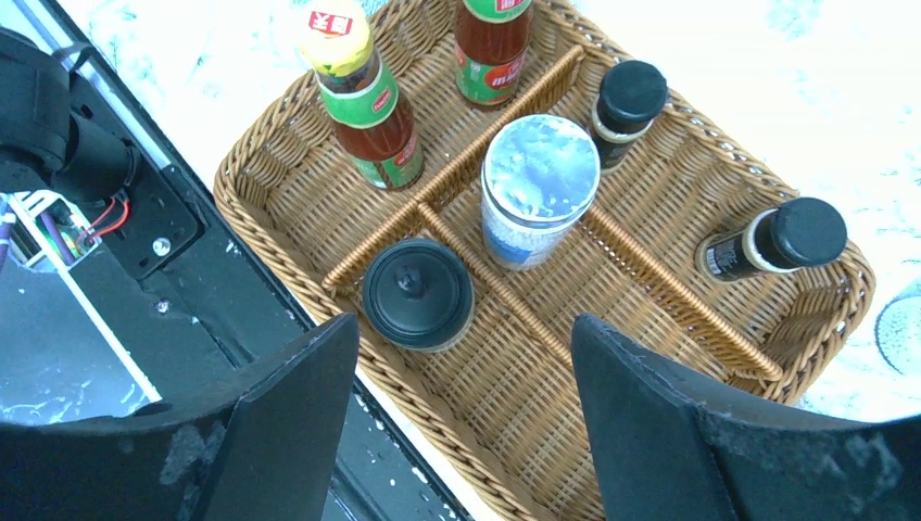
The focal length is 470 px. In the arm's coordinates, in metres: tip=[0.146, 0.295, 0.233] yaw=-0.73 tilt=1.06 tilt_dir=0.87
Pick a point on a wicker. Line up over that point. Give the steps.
Wicker: pixel (759, 330)
Going straight down, the gripper lands at: (478, 342)
Error right in the image ≈ 0.216 m
Error up in the image ≈ 0.009 m
Image right, in the arm's axes = (cos(yaw), sin(yaw)) = (cos(-0.73), sin(-0.73)) = (0.745, -0.667)
Image up, in the arm's axes = (-sin(yaw), cos(yaw)) = (0.667, 0.745)
Move = error right × image right + error up × image up = 0.216 × (0.745, -0.667) + 0.009 × (0.667, 0.745) = (0.167, -0.137) m
Target = tip + move = (0.146, 0.295) + (0.167, -0.137) = (0.313, 0.158) m
Distance to move = √(0.167² + (-0.137)²) = 0.216 m
Lined up to begin with (within 0.02 m)? 0.216 ≥ 0.02, so no
